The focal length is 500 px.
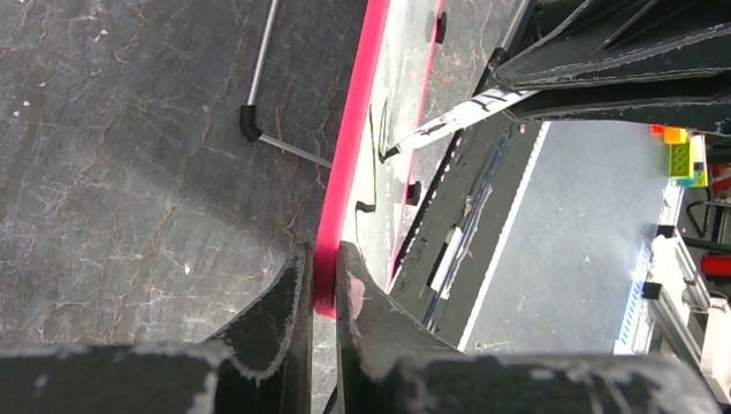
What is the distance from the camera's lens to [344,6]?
1.321 ft

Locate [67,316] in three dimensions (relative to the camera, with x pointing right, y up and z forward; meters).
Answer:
(-0.166, -0.061, 0.266)

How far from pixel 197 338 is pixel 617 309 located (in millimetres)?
662

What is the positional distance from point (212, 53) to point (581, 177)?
1.780 ft

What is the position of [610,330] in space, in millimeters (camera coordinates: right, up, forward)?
(354, -179, 749)

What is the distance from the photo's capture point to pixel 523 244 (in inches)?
23.06

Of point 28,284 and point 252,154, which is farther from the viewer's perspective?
point 252,154

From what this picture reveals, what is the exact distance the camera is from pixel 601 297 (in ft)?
2.393

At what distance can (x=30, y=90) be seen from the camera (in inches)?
9.90

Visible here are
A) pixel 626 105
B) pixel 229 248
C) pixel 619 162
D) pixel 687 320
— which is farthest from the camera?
pixel 687 320

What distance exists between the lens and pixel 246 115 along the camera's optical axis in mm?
339

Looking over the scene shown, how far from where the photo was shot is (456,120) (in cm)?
21.1

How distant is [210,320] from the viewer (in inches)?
12.78

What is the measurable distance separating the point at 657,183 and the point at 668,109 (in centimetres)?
80.4

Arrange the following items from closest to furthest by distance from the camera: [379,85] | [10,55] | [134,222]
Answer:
[379,85] → [10,55] → [134,222]

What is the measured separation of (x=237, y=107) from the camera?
13.24 inches

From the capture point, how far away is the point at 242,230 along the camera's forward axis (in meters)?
0.340

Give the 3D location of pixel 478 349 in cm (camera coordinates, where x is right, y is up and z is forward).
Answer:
(11.5, -14.6, 52.6)

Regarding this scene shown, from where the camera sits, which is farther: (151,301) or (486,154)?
(486,154)

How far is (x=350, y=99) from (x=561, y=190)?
56.6cm

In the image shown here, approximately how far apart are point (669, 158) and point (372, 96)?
954 millimetres

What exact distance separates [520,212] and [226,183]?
0.371 metres

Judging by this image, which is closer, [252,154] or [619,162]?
[252,154]
